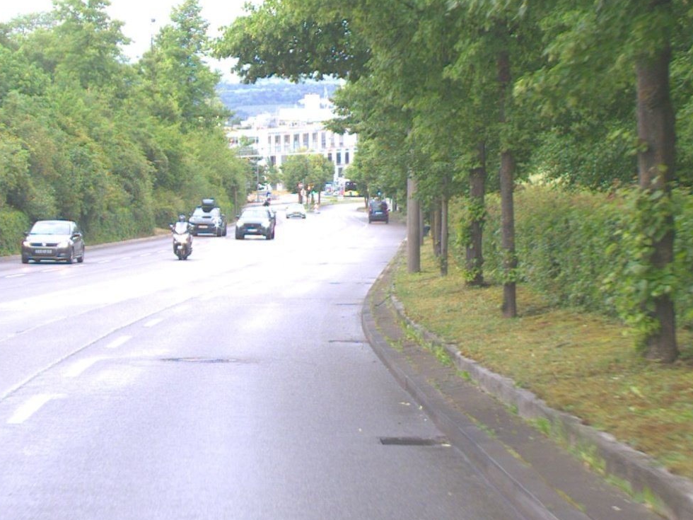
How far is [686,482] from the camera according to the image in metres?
11.6

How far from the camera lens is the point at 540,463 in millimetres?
14406

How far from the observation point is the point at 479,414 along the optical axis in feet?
58.9

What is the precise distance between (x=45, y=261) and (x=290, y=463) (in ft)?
201

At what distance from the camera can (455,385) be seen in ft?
68.9

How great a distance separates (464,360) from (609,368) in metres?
5.09

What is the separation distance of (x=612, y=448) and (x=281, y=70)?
25.6 m

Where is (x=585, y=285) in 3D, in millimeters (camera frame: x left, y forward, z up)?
(-2742, 27954, -287)

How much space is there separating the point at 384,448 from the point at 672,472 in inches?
196

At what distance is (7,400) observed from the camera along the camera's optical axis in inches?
817

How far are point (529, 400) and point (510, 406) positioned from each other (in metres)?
0.43

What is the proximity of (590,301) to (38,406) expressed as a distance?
28.1 ft

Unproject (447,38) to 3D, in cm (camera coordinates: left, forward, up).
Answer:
(-112, 2676, 242)

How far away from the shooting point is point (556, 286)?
31.1 metres

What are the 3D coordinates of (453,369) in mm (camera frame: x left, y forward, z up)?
(-1012, 23028, -1033)

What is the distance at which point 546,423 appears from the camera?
16.5 m

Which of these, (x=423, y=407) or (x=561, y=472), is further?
(x=423, y=407)

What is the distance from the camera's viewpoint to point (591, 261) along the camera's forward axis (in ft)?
86.7

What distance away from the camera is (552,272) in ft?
105
